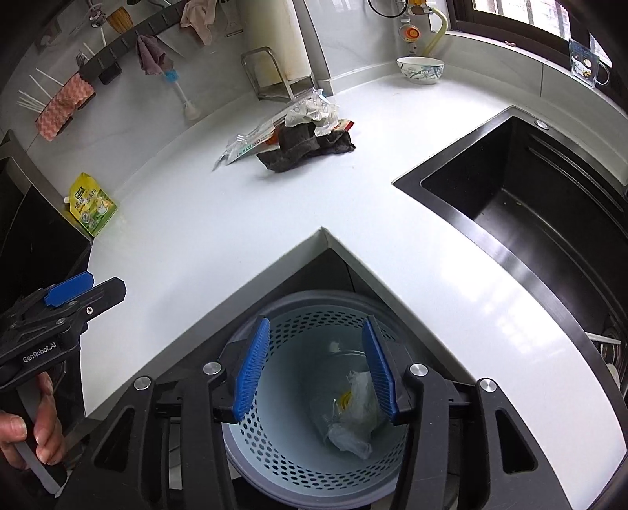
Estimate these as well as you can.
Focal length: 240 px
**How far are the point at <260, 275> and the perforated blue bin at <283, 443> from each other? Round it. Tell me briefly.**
Best guess: 27 cm.

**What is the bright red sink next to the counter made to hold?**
The sink isn't bright red; it is black or dark grey.

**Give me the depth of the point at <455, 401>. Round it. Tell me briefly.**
Estimated at 6 cm.

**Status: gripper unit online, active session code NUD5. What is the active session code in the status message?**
The active session code is NUD5.

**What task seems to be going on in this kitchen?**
Someone seems to be clearing rubbish off the counter and putting it in a bin using a hand-held gripper.

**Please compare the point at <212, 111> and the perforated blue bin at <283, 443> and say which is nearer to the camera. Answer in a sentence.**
It's the perforated blue bin at <283, 443>.

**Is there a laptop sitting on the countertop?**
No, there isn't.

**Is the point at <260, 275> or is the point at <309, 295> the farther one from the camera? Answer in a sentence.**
The point at <309, 295> is farther.

